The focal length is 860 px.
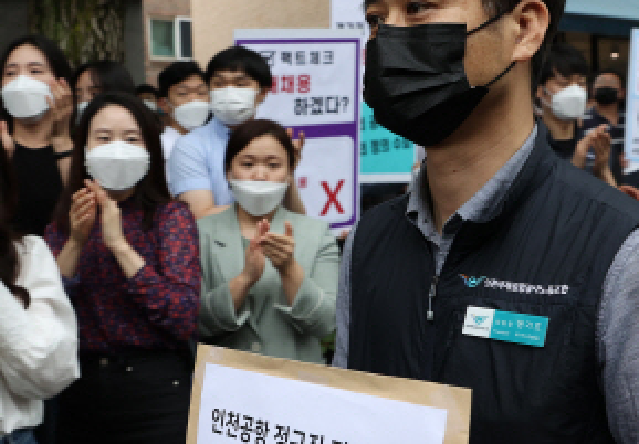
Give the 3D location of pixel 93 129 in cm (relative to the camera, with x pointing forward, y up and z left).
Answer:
(306, 34, 82)

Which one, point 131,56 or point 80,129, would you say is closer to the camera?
point 80,129

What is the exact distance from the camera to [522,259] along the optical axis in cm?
130

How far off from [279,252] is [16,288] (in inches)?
35.4

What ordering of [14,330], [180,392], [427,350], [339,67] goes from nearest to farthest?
[427,350], [14,330], [180,392], [339,67]

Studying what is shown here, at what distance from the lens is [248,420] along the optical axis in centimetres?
131

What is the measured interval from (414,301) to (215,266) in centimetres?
189

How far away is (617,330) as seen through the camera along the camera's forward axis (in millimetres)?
1199

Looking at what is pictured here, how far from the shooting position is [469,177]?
1429 millimetres

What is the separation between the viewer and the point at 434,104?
1.39 metres

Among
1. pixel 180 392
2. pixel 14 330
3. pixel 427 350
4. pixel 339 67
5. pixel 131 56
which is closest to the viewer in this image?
pixel 427 350

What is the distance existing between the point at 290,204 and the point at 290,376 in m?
2.60

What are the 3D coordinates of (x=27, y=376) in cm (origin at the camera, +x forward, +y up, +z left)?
(225, -42, 79)

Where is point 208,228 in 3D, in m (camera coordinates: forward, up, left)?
(3.33, -0.03, 0.44)

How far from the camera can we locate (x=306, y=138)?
16.4 feet

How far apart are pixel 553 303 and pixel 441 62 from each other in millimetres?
407

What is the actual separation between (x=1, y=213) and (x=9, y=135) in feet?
5.01

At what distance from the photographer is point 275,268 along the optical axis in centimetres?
316

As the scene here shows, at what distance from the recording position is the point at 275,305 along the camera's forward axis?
318 centimetres

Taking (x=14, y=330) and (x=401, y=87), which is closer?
(x=401, y=87)

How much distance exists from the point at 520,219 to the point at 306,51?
12.5ft

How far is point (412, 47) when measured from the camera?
4.53ft

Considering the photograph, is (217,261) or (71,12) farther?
(71,12)
